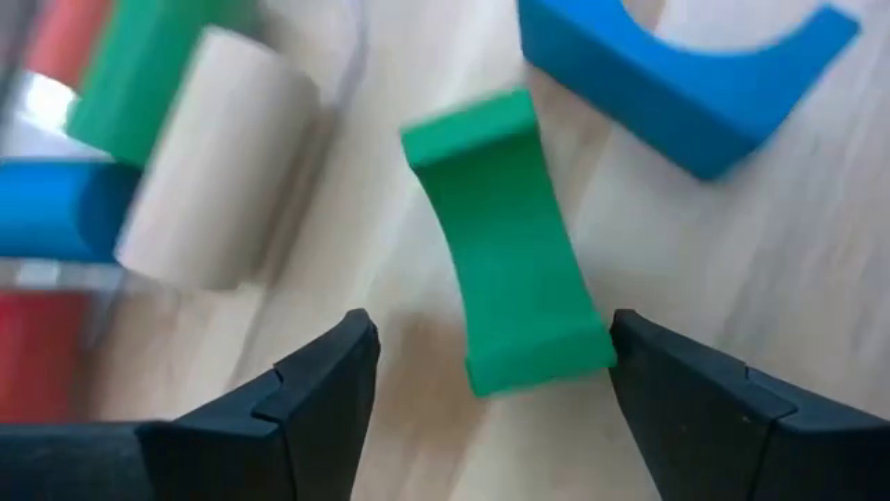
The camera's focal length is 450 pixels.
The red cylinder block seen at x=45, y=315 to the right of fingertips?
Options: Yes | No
No
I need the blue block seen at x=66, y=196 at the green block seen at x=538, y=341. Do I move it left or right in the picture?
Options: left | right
right
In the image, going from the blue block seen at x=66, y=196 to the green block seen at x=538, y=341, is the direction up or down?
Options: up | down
down
